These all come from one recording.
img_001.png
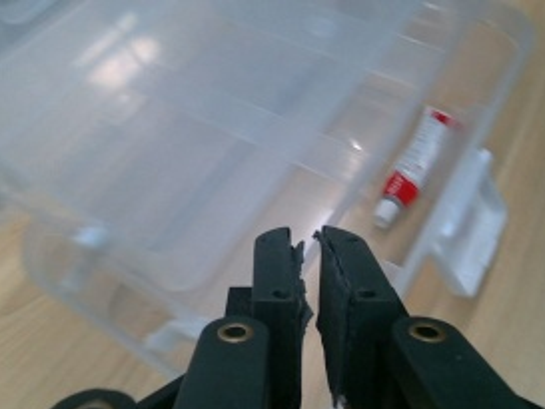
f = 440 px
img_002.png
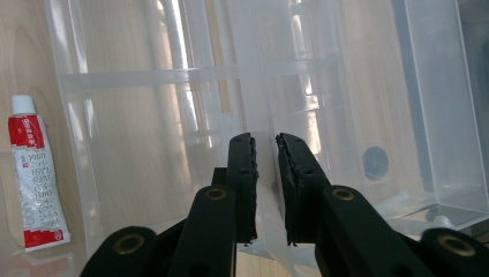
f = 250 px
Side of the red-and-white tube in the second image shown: left.
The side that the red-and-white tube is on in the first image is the right.
